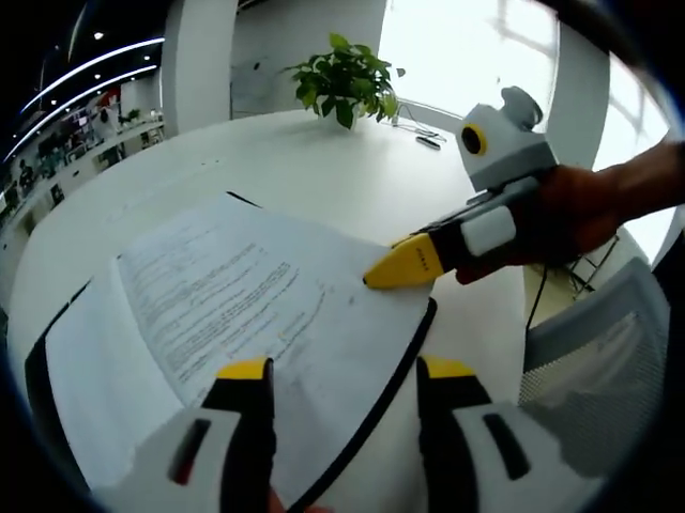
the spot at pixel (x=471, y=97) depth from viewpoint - 149.3cm
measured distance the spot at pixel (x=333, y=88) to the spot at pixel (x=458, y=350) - 74.1cm
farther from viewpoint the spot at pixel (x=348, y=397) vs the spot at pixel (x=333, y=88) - the spot at pixel (x=333, y=88)
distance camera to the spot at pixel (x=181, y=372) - 10.9cm
